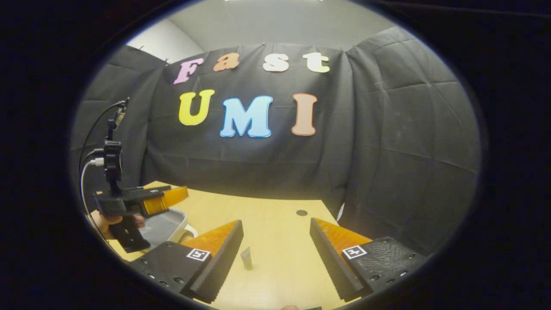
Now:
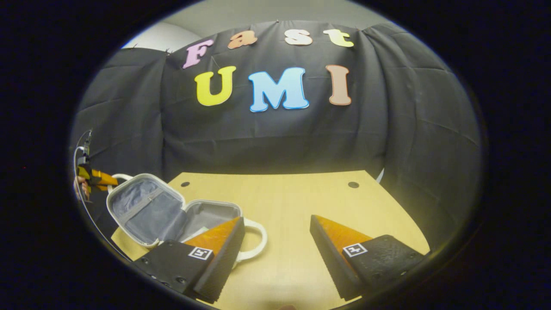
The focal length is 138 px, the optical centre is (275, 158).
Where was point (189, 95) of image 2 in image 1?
[173, 111]
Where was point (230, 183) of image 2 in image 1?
[190, 197]
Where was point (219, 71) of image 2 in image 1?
[200, 93]
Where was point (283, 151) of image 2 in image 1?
[243, 175]
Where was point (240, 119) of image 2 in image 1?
[211, 142]
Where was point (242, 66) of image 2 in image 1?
[221, 91]
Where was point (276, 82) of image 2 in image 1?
[245, 110]
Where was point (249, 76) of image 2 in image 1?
[224, 102]
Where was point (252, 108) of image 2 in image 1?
[221, 133]
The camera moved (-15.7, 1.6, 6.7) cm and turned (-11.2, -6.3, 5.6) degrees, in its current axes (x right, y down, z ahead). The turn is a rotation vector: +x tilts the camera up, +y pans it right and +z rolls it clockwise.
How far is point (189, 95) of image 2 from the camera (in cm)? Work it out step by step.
In image 1: (173, 111)
Lens distortion: too large to triangulate
Depth by eye ≈ 76.4 cm
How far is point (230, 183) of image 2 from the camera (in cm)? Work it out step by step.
In image 1: (190, 197)
Lens distortion: too large to triangulate
Depth by eye ≈ 64.3 cm
